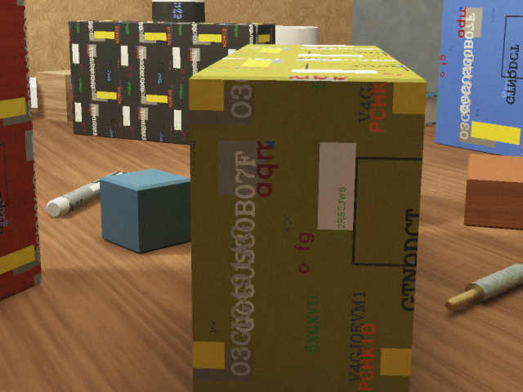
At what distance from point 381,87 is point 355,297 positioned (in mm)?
57

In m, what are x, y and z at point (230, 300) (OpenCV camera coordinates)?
(-0.008, 0.029, 0.219)

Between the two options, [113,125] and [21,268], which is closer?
[21,268]

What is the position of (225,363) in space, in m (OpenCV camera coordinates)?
(-0.010, 0.047, 0.223)

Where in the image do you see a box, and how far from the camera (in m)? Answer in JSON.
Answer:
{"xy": [146, 73], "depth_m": 0.653}

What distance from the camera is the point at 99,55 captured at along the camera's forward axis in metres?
0.669

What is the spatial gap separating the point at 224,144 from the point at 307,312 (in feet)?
0.170

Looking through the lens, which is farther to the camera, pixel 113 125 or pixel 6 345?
pixel 113 125

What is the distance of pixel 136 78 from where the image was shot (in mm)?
658

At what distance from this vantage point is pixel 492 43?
607 mm

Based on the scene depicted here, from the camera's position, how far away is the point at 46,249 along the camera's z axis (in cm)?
37.2

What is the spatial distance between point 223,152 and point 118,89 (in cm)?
47.8

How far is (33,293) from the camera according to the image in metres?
0.315

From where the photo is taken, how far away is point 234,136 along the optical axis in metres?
0.208

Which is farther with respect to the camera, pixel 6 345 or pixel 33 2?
pixel 33 2

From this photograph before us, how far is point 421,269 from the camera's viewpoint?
0.347m

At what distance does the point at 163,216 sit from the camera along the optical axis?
1.211 ft

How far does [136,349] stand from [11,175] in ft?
0.290

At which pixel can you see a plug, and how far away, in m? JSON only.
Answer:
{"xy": [489, 287], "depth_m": 0.307}
